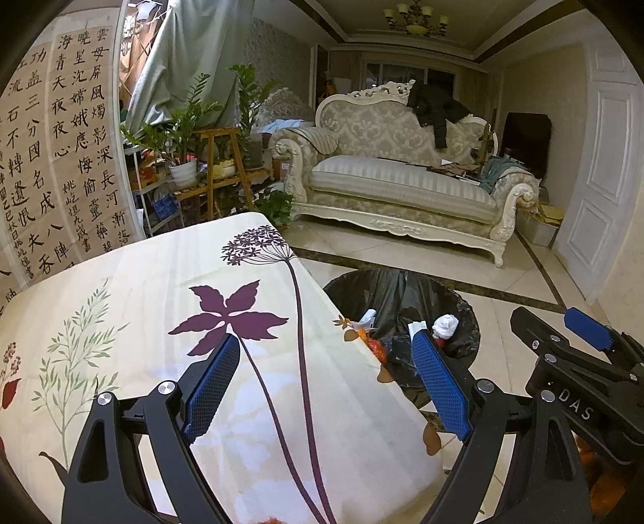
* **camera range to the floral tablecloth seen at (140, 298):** 0.28 m.
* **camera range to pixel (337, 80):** 4.16 m.
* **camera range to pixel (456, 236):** 1.49 m.
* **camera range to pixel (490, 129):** 1.47 m.
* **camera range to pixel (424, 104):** 1.59 m.
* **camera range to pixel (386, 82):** 4.33 m.
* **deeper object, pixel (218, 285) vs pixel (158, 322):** Pixel (218, 285).
